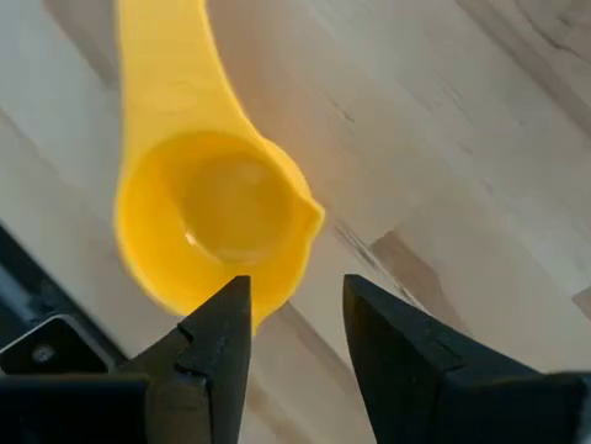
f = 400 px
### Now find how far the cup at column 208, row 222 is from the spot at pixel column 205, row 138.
Estimated: 4.9 centimetres.

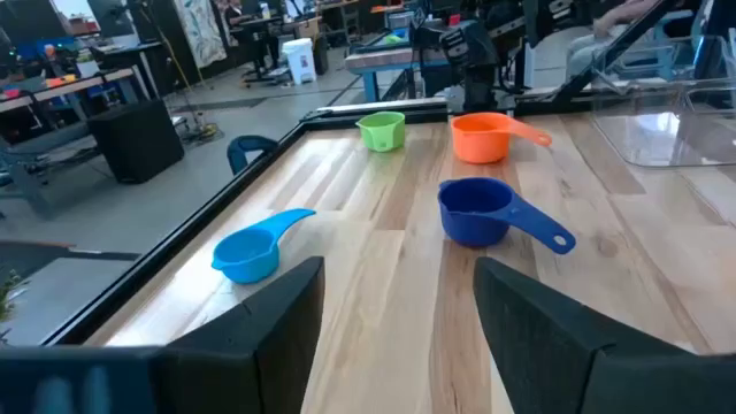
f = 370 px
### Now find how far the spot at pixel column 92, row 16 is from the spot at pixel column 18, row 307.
Estimated: 289.4 centimetres.

